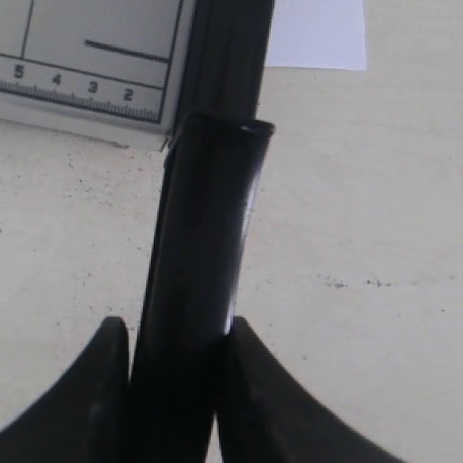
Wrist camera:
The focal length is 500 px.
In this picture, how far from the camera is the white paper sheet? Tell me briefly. 7.0 inches.
